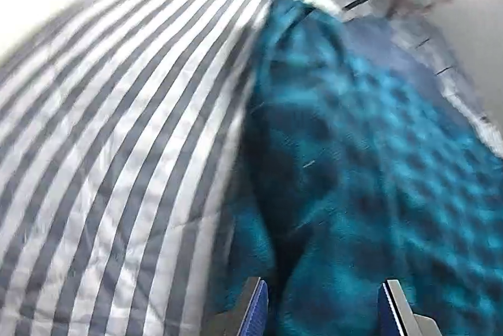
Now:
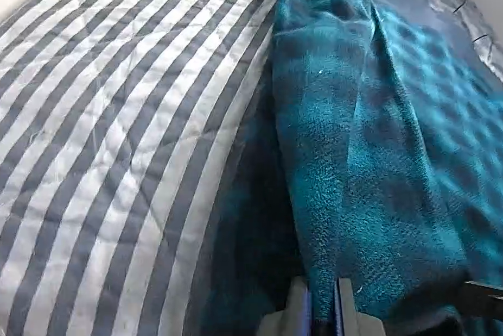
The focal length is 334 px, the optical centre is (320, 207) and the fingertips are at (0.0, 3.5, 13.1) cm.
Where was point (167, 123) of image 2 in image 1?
[154, 214]
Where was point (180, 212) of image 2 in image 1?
[177, 303]
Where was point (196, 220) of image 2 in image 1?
[192, 309]
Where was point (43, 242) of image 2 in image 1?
out of view
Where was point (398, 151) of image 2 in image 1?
[367, 214]
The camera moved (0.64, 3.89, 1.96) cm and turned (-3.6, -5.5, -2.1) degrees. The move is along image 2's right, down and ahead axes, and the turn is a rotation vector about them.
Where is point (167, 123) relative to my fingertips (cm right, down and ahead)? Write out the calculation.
Same point in image 1: (154, 214)
Lens distortion: too large to triangulate
Depth ~ 18.2 cm
Right of the camera ~ -9.3 cm
Down from the camera ~ -5.1 cm
From the fingertips = (right, down, depth) - fingertips = (-9.3, -5.1, 18.2) - (0.0, 3.5, 13.1) = (-9.3, -8.6, 5.1) cm
Between the fingers? no
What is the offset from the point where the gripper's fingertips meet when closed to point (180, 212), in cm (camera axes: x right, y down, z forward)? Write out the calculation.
Same point in image 1: (177, 303)
Lens distortion: too large to triangulate
Depth ~ 16.4 cm
Right of the camera ~ -7.4 cm
Down from the camera ~ 0.2 cm
From the fingertips = (right, down, depth) - fingertips = (-7.4, 0.2, 16.4) - (0.0, 3.5, 13.1) = (-7.4, -3.3, 3.3) cm
Between the fingers? no
